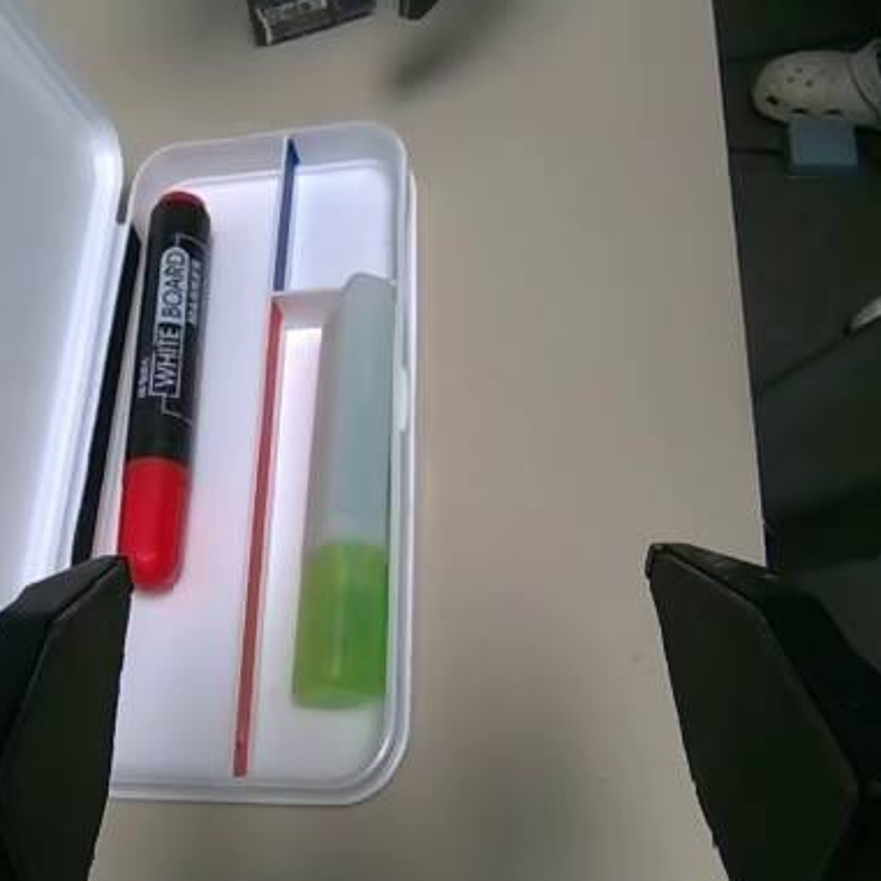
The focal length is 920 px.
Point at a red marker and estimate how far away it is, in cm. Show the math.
Position in the image: (169, 336)
Endpoints: (136, 389), (195, 394)
Apparent span = sqrt((195 - 136)^2 + (394 - 389)^2) = 59 px
Real span: about 1.6 cm
Distance = focal length * real span / apparent span = 920 * 1.6 / 59 = 24.9 cm
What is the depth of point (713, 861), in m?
0.189
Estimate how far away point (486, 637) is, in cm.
21.8
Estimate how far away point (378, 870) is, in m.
0.200
